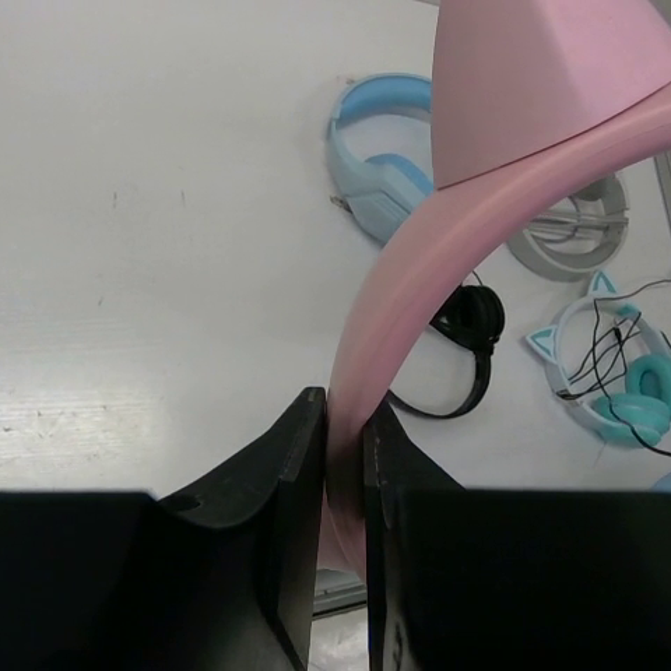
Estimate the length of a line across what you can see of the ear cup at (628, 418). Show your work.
Actual size ≈ 7.9 cm
Edges: (603, 417), (670, 421)
Size in pixels = √((670 - 603)² + (421 - 417)²) = 67 px
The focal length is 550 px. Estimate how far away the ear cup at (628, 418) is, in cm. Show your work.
Depth = focal length × actual size / size in pixels = 550 × 7.9 / 67 = 64.9 cm
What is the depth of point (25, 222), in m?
0.491
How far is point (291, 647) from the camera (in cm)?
8.8
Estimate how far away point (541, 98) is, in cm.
9.6
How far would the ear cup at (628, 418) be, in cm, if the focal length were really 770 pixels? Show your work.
Depth = focal length × actual size / size in pixels = 770 × 7.9 / 67 = 90.8 cm
